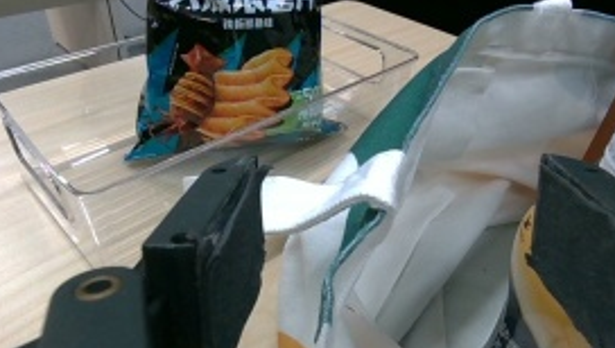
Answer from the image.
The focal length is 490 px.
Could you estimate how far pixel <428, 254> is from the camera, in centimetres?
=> Close to 29.2 centimetres.
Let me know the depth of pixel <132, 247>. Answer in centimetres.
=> Pixel <132, 247> sits about 31.0 centimetres away.
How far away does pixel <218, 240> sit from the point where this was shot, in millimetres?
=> Roughly 75 millimetres.
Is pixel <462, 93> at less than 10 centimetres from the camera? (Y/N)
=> N
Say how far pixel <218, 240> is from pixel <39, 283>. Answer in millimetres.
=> 261 millimetres or so.
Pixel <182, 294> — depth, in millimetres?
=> Depth: 71 millimetres.
